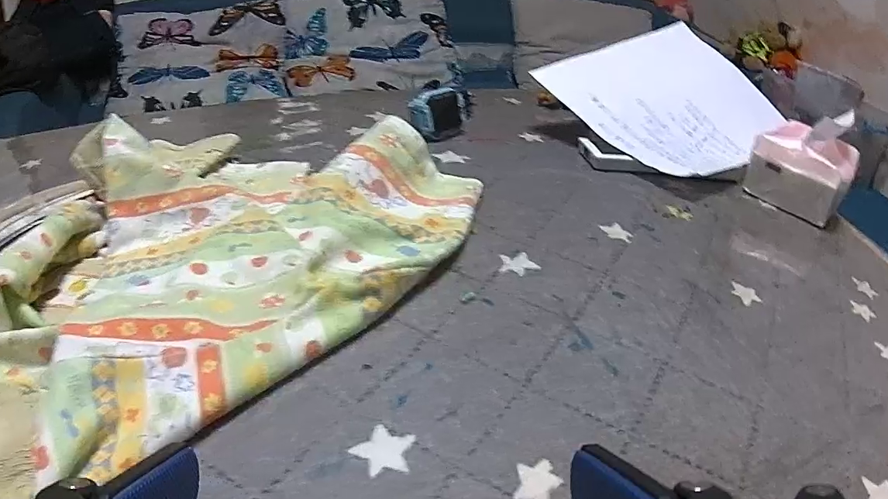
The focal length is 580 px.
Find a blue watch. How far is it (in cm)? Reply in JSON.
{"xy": [441, 109], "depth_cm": 48.5}
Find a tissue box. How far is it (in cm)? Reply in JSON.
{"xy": [802, 173], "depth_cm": 37.8}
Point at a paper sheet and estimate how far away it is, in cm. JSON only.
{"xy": [663, 98], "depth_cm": 49.6}
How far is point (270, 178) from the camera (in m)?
0.419
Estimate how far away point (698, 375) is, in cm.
24.6
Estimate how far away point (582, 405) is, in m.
0.234
